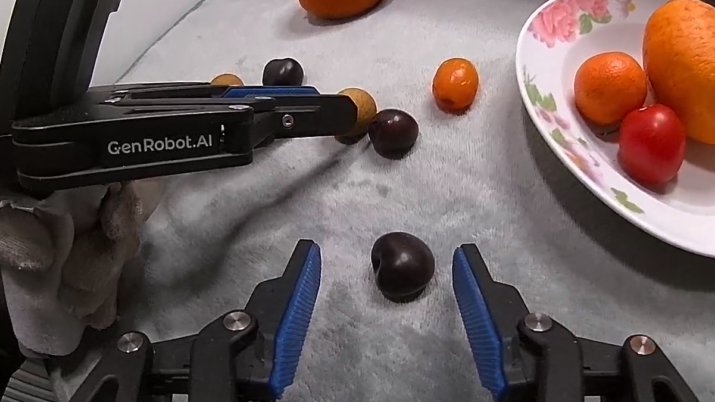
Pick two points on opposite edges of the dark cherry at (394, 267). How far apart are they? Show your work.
True size ≈ 2.3 cm
Endpoints: (373, 272), (434, 260)
Size in pixels = sqrt((434 - 373)^2 + (272 - 260)^2) = 62 px
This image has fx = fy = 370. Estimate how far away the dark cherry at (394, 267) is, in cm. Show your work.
Distance = focal length * true size / size in pixels = 370 * 2.3 / 62 = 13.7 cm
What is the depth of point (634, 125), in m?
0.125
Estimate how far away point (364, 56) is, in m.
0.235
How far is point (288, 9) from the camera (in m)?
0.309
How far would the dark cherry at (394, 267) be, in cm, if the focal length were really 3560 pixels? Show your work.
Distance = focal length * true size / size in pixels = 3560 * 2.3 / 62 = 132.1 cm
